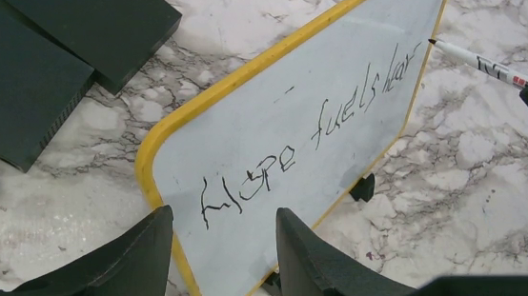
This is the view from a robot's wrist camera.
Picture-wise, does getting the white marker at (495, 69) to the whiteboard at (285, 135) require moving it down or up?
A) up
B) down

B)

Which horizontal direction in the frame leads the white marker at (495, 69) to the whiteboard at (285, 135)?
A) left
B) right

A)

